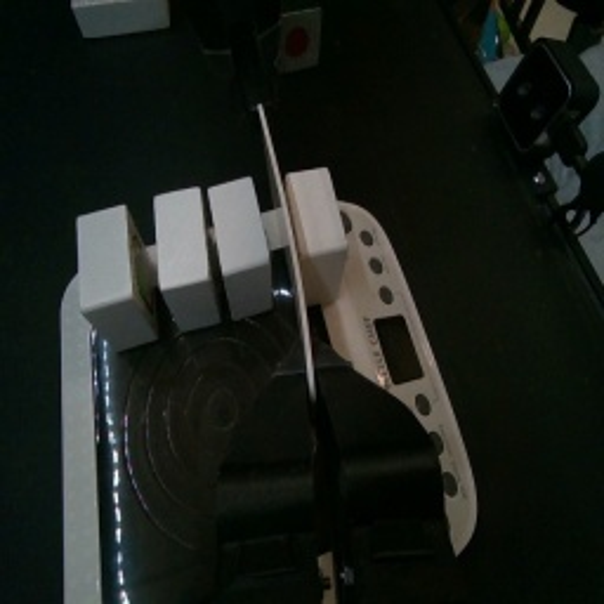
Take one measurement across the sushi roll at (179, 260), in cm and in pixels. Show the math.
Physical span ≈ 2.3 cm
Endpoints: (158, 264), (207, 256)
Apparent span = √((207 - 158)² + (264 - 256)²) = 50 px
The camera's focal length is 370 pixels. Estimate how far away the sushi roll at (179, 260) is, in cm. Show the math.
Distance = focal length × physical span / apparent span = 370 × 2.3 / 50 = 17.0 cm
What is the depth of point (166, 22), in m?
0.305
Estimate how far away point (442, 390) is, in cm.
20.6
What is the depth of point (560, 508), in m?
0.197
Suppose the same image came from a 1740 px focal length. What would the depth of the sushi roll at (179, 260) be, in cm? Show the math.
Distance = focal length × physical span / apparent span = 1740 × 2.3 / 50 = 80.0 cm
